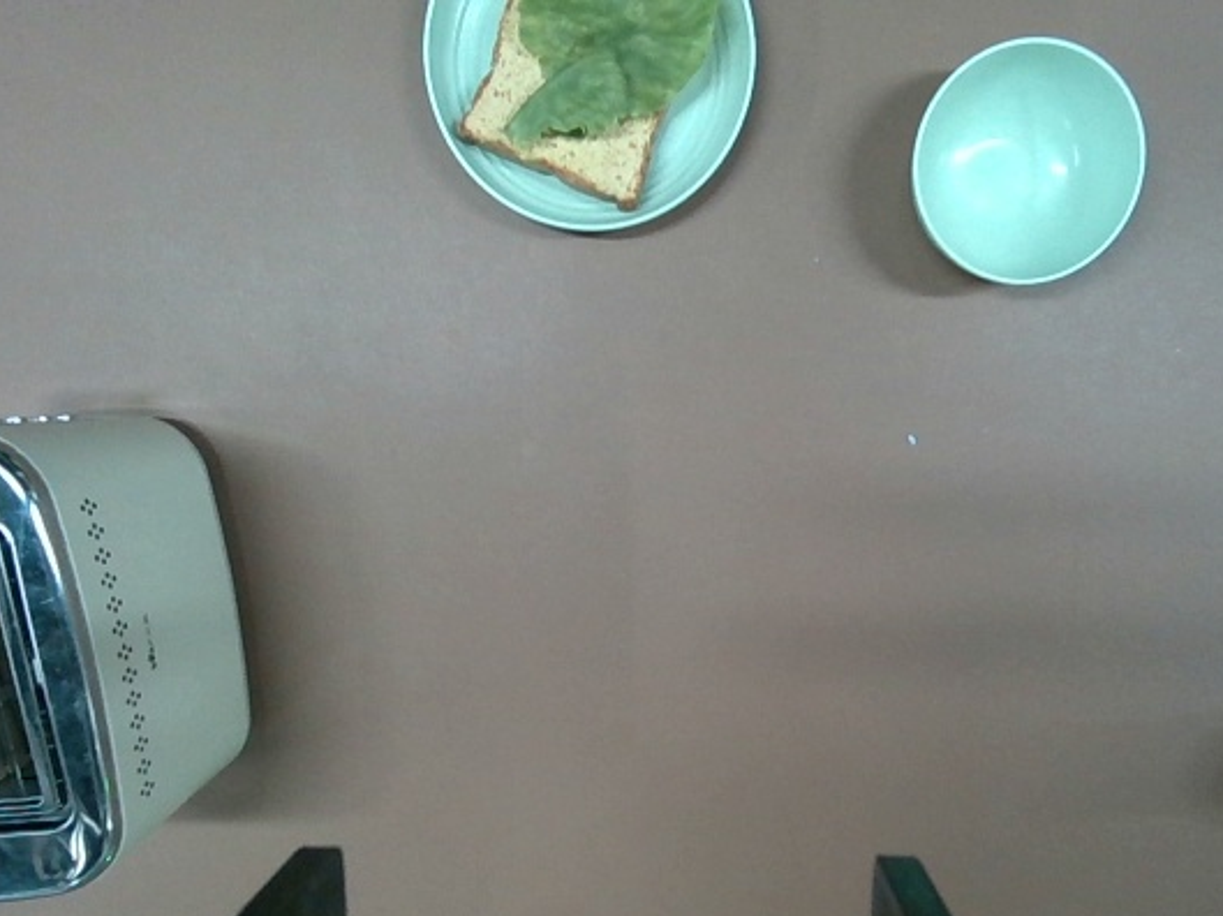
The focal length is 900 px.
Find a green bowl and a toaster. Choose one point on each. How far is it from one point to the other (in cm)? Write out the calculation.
Green bowl: at (1032, 139), depth ≈ 54.9 cm
Toaster: at (82, 641), depth ≈ 44.7 cm
Gap across the image ≈ 60.0 cm
Depth gap = 54.9 − 44.7 = 10.2 cm
Total distance = √(gap across the image² + depth gap²) = √(60.0² + 10.2²) = 60.9 cm
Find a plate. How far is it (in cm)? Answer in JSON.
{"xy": [708, 114], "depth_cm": 54.8}
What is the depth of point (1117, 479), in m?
0.605
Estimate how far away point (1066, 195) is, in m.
0.550
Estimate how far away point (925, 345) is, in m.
0.588
